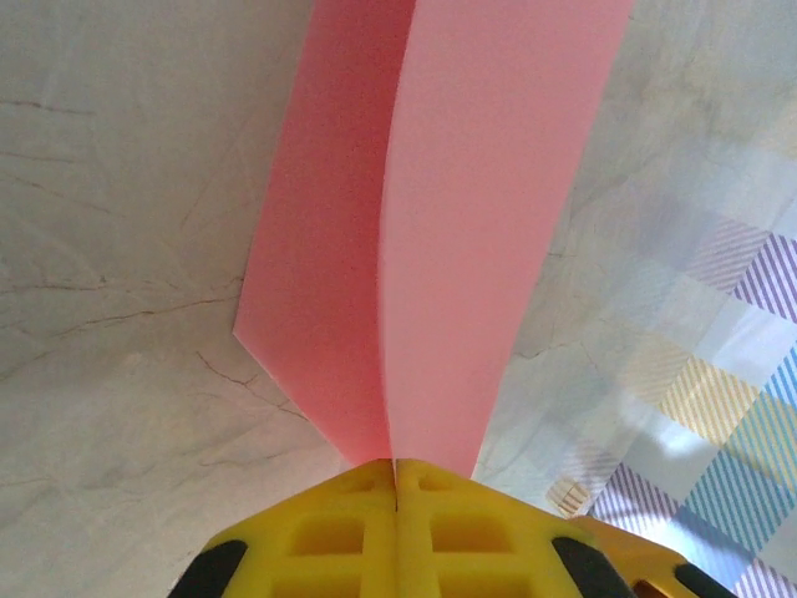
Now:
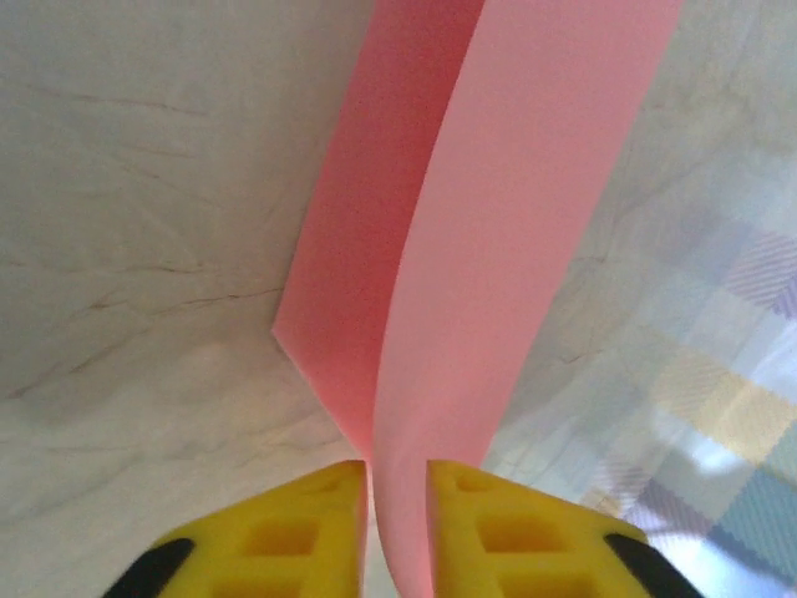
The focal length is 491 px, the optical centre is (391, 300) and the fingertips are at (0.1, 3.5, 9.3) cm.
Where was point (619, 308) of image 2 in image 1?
[580, 301]
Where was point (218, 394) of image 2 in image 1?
[140, 416]
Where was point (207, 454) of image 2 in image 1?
[131, 480]
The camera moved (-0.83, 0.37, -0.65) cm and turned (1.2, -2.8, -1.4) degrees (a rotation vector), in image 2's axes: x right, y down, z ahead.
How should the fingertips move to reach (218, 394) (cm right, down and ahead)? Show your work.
In image 1: (140, 416)
Lens distortion: small
Corrected for the turn = (140, 416) rotated by (-1.2, 2.8, 1.4) degrees = (166, 418)
Shift in x = 166 - 218 = -52 px
Pixels from centre = 166 - 391 = -225 px
Depth = (focal length * move right - pixels from centre * move ahead) / shift = (491 * (-0.83) - (-225) * (-0.65)) / (-52) = (-407.53 - 146.25) / (-52) = -553.78 / (-52) = 10.6 cm
Right of the camera = (x - centre x) * depth / focal length = (218 - 391) * 10.6 / 491 = -3.7 cm
Down from the camera = (y - centre y) * depth / focal length = (394 - 300) * 10.6 / 491 = 2.0 cm
From the fingertips = (right, down, depth) - fingertips = (-3.7, 2.0, 10.6) - (0.1, 3.5, 9.3) = (-3.8, -1.5, 1.3) cm
Between the fingers? no
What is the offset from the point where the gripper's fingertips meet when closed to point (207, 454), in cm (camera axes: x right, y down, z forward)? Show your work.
In image 1: (131, 480)
Lens distortion: small
Corrected for the turn = (131, 480) rotated by (-1.2, 2.8, 1.4) degrees = (155, 481)
Shift in x = 155 - 207 = -52 px
Pixels from centre = 155 - 391 = -236 px
Depth = (focal length * move right - pixels from centre * move ahead) / shift = (491 * (-0.83) - (-236) * (-0.65)) / (-52) = (-407.53 - 153.4) / (-52) = -560.93 / (-52) = 10.8 cm
Right of the camera = (x - centre x) * depth / focal length = (207 - 391) * 10.8 / 491 = -4.0 cm
Down from the camera = (y - centre y) * depth / focal length = (454 - 300) * 10.8 / 491 = 3.4 cm
From the fingertips = (right, down, depth) - fingertips = (-4.0, 3.4, 10.8) - (0.1, 3.5, 9.3) = (-4.1, -0.1, 1.5) cm
Between the fingers? maybe
